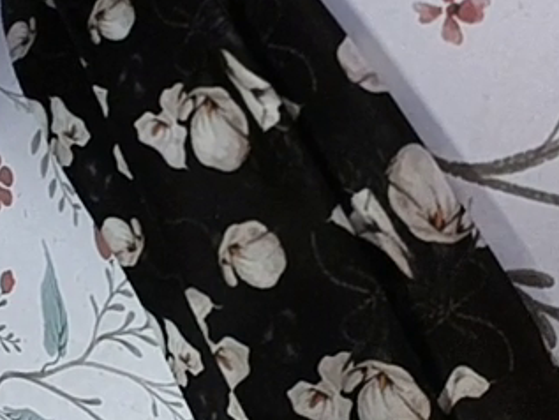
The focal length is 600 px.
<question>Work out how far the point at x=297, y=246 is from the camera's viewpoint.</question>
<answer>That's 10.2 cm.</answer>
<question>Work out how far the point at x=256, y=147 is from the camera's viewpoint.</question>
<answer>That's 10.4 cm.</answer>
<question>Work out how far the point at x=321, y=359 is from the camera's viewpoint.</question>
<answer>That's 10.2 cm.</answer>
<question>Work out how far the point at x=161, y=255 is from the camera's viewpoint.</question>
<answer>That's 12.0 cm.</answer>
<question>Work out how far the point at x=531, y=394 is from the camera's viewpoint.</question>
<answer>That's 8.5 cm.</answer>
<question>Work out how far the point at x=355, y=378 is from the camera's viewpoint.</question>
<answer>That's 9.9 cm.</answer>
<question>Give me the range from the camera to the point at x=417, y=383.</question>
<answer>9.4 cm or so.</answer>
